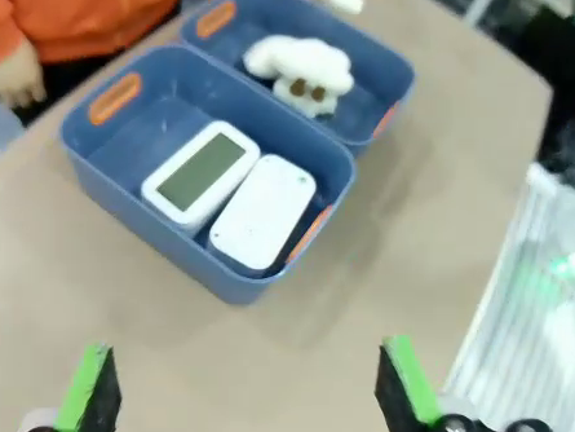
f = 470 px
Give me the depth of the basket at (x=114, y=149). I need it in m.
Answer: 0.534 m
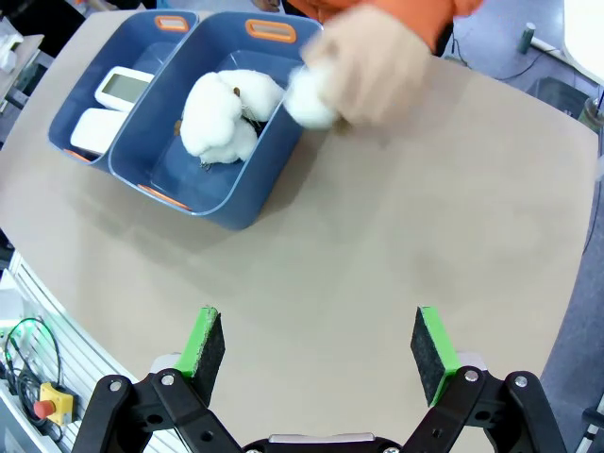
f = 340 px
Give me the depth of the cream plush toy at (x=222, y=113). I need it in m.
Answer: 0.362 m
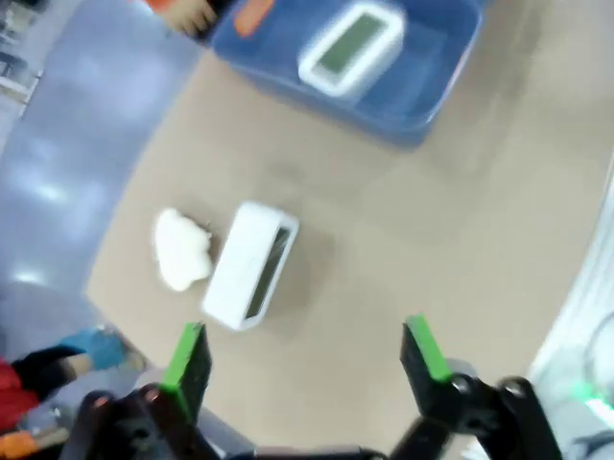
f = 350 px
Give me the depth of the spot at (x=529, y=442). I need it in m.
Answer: 0.065 m
